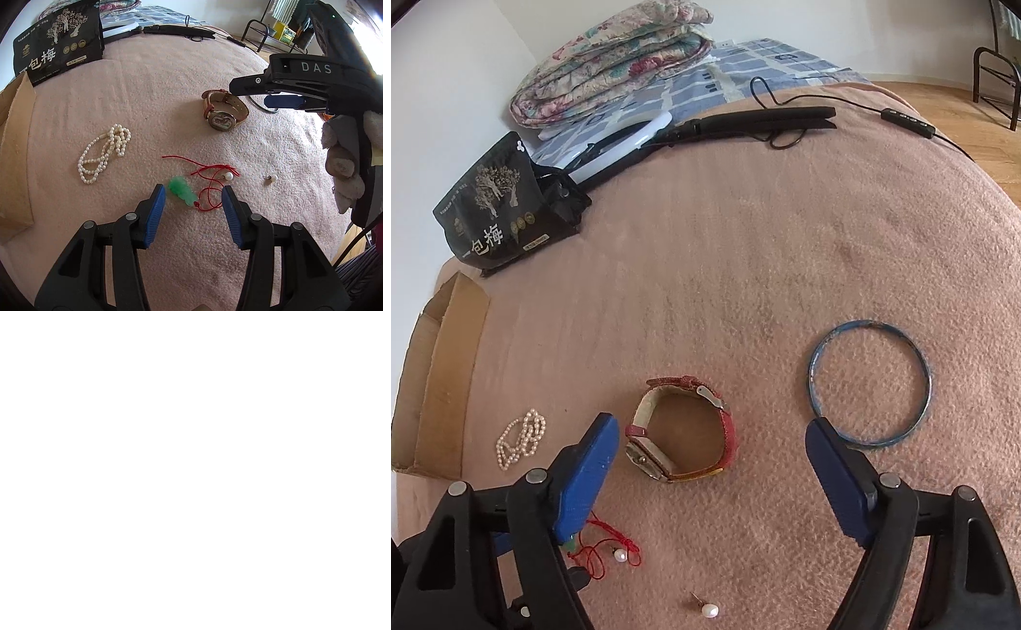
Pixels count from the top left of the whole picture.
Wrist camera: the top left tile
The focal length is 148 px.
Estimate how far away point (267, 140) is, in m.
0.18
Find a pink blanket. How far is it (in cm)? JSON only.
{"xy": [156, 96], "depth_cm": 18.1}
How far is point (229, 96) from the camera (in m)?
0.19
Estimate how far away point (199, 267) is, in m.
0.10
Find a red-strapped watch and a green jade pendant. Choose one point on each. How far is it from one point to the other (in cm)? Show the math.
Red-strapped watch: at (224, 112), depth ≈ 16.0 cm
Green jade pendant: at (183, 191), depth ≈ 13.0 cm
Difference across the image ≈ 9.1 cm
Depth difference = 16.0 - 13.0 = 3.0 cm
Total distance = √(difference across the image² + depth difference²) = √(9.1² + 3.0²) = 9.6 cm
